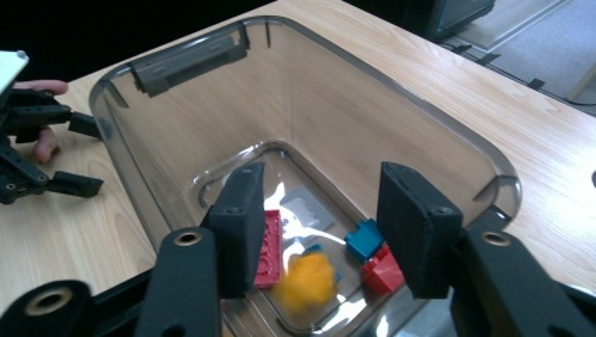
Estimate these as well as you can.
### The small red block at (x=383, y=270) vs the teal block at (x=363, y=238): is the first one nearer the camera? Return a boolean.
True

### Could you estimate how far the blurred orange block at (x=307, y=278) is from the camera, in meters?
Around 0.228 meters

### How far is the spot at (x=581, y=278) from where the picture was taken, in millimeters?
Around 238 millimeters

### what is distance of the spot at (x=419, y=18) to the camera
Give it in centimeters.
Around 132.3 centimeters

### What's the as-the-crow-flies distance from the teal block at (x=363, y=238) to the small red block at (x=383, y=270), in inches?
Around 1.5 inches

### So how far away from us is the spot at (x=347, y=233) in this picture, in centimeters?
Around 25.0 centimeters

